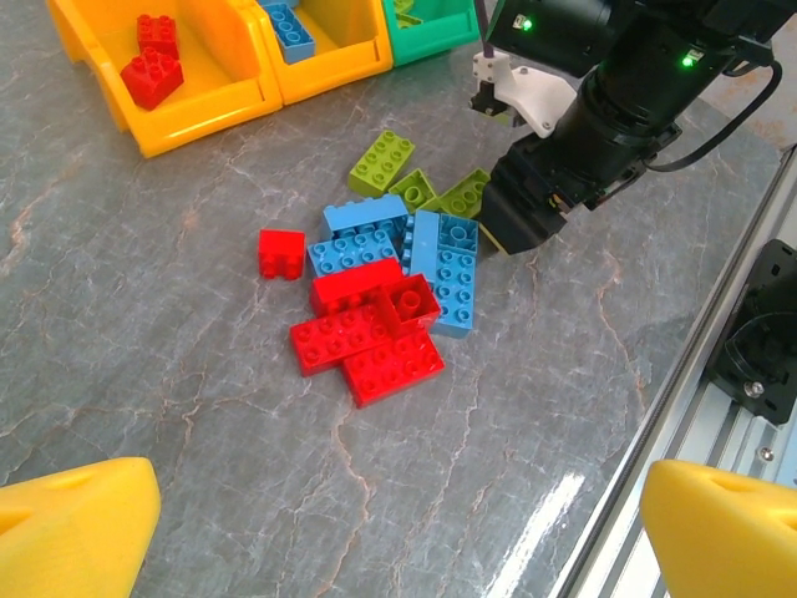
If the small red lego at <153, 75> slid into the blue brick at <350, 252>, which way would the blue brick at <350, 252> get knocked from the camera's view, right or left?
=> Right.
Which side of the blue brick at <350, 252> is the midpoint between the small red lego at <153, 75> and the blue brick at <350, 252>, left or right?
=> Left.
